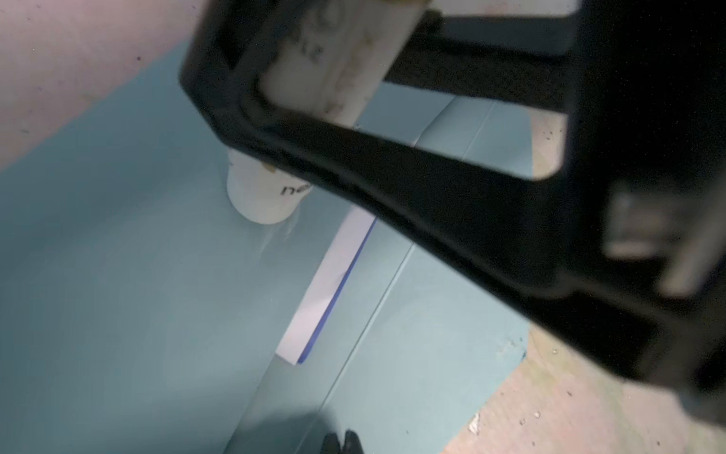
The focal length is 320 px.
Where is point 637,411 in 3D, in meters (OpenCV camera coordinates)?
(0.128, 0.081, 0.153)

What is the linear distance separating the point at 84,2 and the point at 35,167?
0.060 m

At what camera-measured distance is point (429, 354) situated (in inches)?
4.59

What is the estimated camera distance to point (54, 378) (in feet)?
0.238

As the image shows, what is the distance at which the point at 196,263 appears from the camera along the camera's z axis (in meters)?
0.095

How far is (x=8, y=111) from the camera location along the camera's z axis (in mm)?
90

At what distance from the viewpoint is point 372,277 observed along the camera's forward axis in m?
0.115

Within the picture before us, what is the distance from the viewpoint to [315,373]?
98 millimetres

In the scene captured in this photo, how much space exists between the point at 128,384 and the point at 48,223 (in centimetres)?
4.8

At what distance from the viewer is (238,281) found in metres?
0.097

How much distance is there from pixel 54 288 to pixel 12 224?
2.0 cm

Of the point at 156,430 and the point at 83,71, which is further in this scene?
the point at 83,71

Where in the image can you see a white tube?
(261, 196)

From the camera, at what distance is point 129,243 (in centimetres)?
9.0

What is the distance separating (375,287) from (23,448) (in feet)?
0.336

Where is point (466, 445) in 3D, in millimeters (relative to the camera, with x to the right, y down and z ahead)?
(37, 74, 112)

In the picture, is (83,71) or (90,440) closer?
(90,440)
